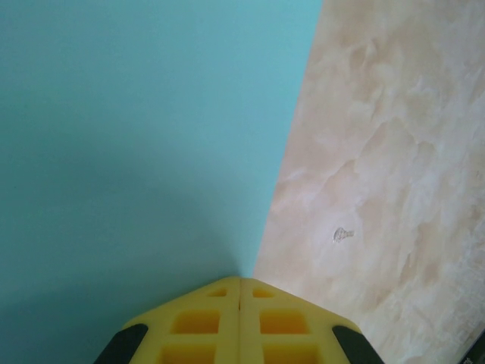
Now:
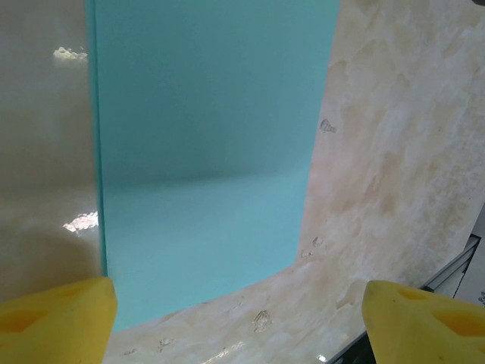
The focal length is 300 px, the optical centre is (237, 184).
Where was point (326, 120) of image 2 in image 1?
[340, 229]
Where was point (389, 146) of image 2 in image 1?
[420, 218]
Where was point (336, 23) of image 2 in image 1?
[333, 127]
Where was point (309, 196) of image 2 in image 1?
[333, 310]
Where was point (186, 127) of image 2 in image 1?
hidden
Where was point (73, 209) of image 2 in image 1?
out of view
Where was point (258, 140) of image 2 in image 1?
hidden
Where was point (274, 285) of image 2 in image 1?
out of view
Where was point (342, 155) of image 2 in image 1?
[366, 252]
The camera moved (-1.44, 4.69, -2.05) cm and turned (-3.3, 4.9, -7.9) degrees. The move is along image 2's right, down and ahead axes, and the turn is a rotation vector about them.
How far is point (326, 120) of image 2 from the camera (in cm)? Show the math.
Match in image 1: (340, 229)
Lens distortion: small
Without the rotation = (340, 229) rotated by (3.3, -4.9, 7.9) degrees = (306, 222)
Parallax in y = 222 - 120 = 102 px
Pixels from centre = 222 - 184 = 38 px
Depth = (focal length * move down - pixels from centre * move ahead) / parallax = (300 * 4.69 - 38 * (-2.05)) / 102 = (1407 - (-77.9)) / 102 = 1484.9 / 102 = 14.6 cm
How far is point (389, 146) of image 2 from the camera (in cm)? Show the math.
Match in image 1: (420, 218)
Lens distortion: small
Without the rotation = (420, 218) rotated by (3.3, -4.9, 7.9) degrees = (381, 221)
Parallax in y = 221 - 146 = 75 px
Pixels from centre = 221 - 184 = 37 px
Depth = (focal length * move down - pixels from centre * move ahead) / parallax = (300 * 4.69 - 37 * (-2.05)) / 75 = (1407 - (-75.85)) / 75 = 1482.85 / 75 = 19.8 cm
